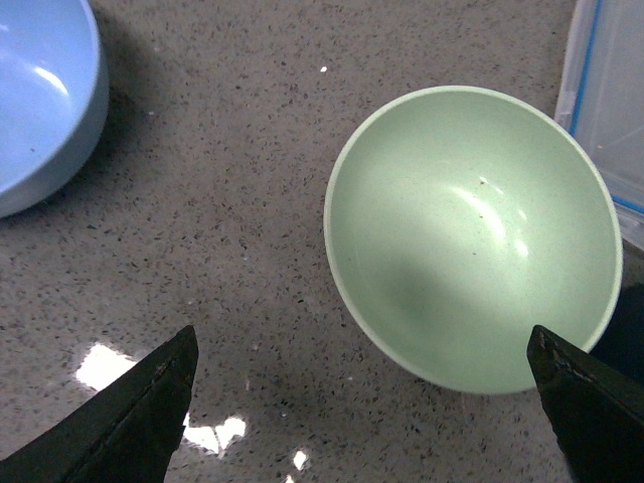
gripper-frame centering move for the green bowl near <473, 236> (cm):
right: 7.3 / down: 3.4
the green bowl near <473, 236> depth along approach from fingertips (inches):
4.5
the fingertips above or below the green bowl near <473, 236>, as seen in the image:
below
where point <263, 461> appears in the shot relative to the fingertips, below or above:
below
